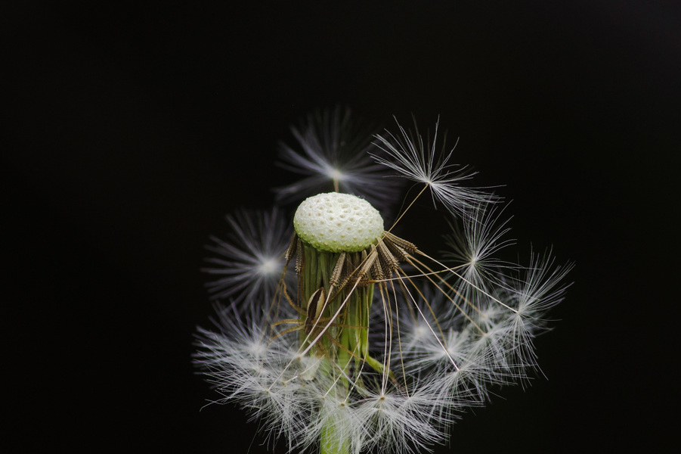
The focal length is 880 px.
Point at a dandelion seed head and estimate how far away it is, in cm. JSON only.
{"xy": [369, 305], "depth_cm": 9.9}
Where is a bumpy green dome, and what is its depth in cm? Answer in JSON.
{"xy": [338, 222], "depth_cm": 9.2}
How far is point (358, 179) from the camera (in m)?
0.12
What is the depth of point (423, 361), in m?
0.11
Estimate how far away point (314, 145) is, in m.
0.12
